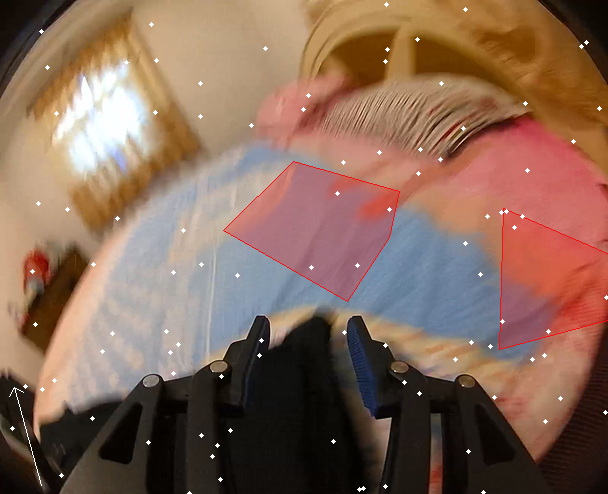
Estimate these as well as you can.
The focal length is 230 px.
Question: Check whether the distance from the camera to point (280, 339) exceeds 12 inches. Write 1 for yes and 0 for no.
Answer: 0

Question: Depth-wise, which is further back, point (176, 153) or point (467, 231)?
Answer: point (176, 153)

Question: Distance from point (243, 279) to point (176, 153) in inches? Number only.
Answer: 82.1

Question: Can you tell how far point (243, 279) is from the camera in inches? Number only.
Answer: 11.1

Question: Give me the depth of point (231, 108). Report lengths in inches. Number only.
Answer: 68.3

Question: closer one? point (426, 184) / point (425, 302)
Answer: point (425, 302)

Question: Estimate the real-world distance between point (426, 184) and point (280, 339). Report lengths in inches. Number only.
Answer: 9.3

